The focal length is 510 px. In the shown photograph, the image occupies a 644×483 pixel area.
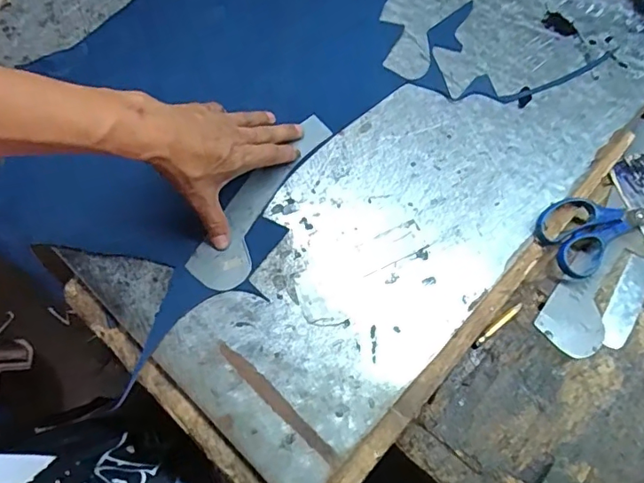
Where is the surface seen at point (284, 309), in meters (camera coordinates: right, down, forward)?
(-0.034, 0.061, 0.462)

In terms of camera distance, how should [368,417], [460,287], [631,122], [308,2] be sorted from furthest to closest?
[308,2]
[631,122]
[460,287]
[368,417]

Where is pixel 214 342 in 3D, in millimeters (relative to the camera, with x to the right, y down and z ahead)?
(-95, 89, 453)

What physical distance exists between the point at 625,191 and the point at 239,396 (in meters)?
0.42

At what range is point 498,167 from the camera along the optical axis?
1.682 feet

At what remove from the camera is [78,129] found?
0.34 metres

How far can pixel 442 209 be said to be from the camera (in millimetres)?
498

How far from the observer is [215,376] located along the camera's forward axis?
0.44 metres

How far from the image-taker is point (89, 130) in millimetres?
346

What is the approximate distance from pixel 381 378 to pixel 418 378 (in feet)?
0.10

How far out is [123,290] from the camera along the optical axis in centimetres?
47.3

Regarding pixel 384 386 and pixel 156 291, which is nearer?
pixel 384 386

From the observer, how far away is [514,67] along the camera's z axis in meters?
0.56

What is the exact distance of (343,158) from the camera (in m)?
0.52

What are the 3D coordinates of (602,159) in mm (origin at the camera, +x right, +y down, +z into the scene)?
(277, -81, 507)

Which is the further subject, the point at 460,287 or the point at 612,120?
the point at 612,120

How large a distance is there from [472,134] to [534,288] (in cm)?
16.6

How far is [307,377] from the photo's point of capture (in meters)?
0.44

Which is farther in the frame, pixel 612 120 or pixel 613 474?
pixel 612 120

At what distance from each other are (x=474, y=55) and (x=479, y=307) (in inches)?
11.18

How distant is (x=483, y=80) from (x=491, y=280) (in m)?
0.22

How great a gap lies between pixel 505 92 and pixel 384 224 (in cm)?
20.0

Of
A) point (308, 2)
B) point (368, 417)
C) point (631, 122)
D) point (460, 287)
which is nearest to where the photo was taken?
point (368, 417)
